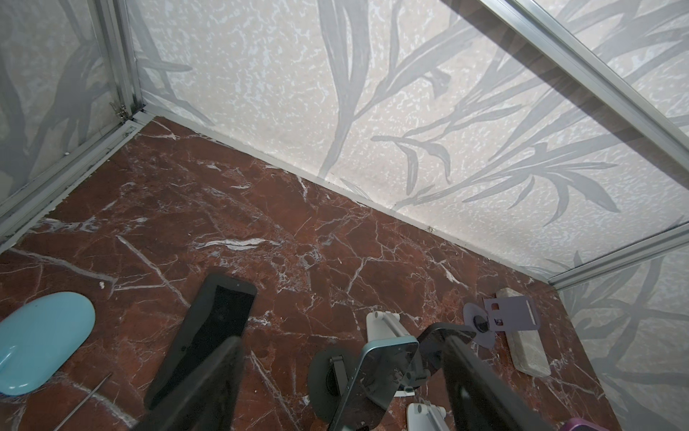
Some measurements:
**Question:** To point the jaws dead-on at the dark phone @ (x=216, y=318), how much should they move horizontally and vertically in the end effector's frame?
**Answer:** left: 6.4in / down: 6.4in

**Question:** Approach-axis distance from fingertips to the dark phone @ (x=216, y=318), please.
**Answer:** approx. 6.2in

